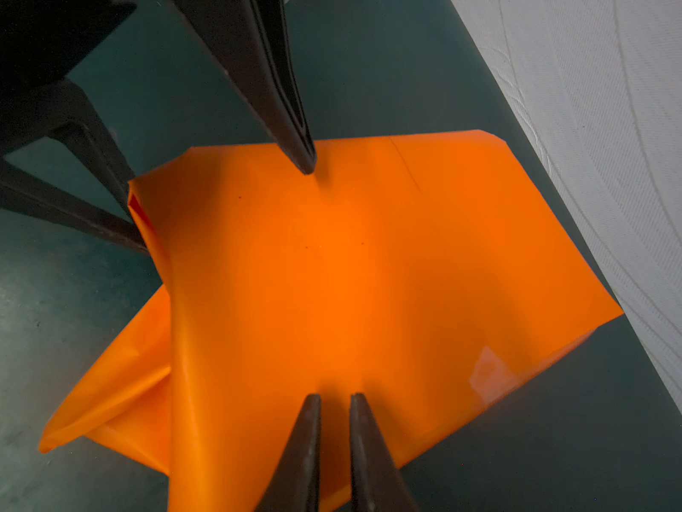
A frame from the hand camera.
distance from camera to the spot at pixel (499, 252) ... 177 mm
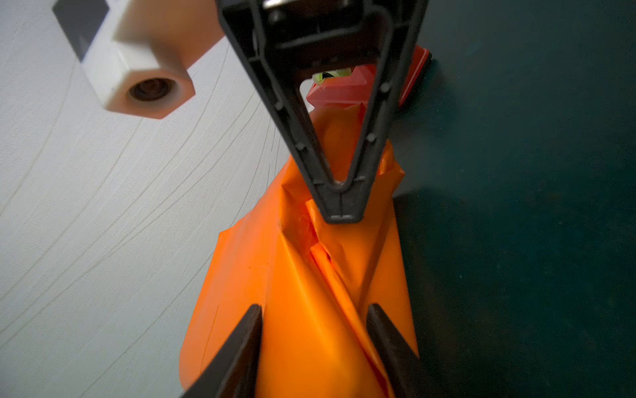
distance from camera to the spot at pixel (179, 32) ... 89 mm
